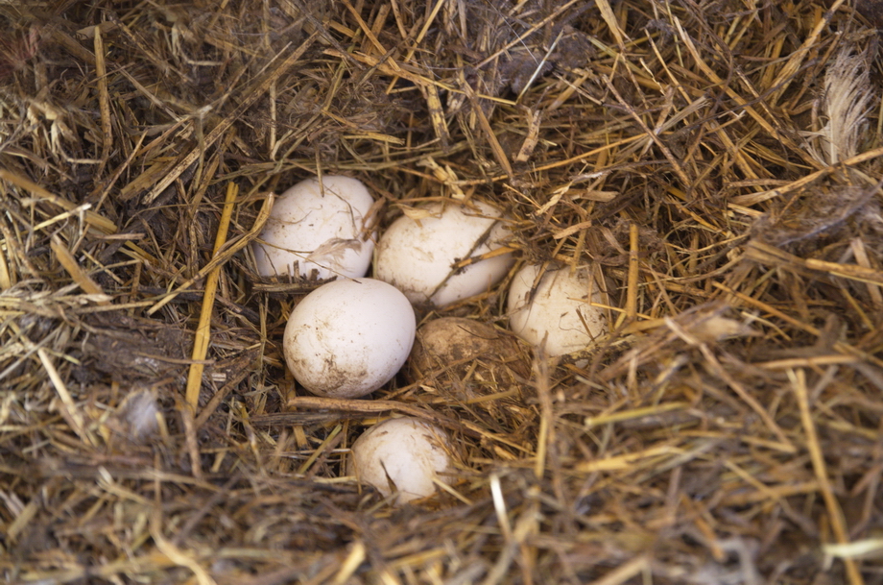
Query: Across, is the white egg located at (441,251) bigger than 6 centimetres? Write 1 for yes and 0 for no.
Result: 0
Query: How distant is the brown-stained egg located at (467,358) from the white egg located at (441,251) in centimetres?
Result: 4.7 centimetres
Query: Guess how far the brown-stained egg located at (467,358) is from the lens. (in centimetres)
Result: 32.3 centimetres
